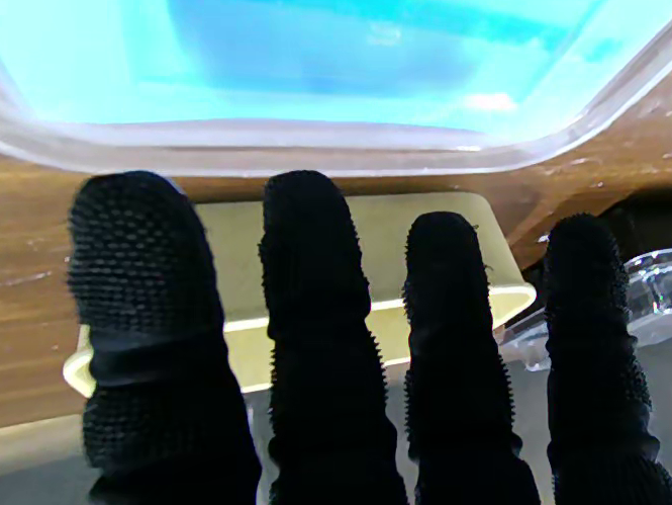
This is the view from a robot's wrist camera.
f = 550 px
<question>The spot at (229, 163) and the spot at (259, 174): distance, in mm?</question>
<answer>11 millimeters</answer>
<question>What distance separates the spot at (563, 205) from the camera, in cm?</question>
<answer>24 centimeters</answer>
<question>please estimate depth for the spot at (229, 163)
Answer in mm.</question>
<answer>167 millimeters</answer>
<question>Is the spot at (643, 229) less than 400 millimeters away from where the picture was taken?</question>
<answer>yes</answer>
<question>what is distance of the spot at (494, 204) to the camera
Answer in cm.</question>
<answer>23 centimeters</answer>
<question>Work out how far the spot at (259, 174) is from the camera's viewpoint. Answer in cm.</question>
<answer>18 centimeters</answer>
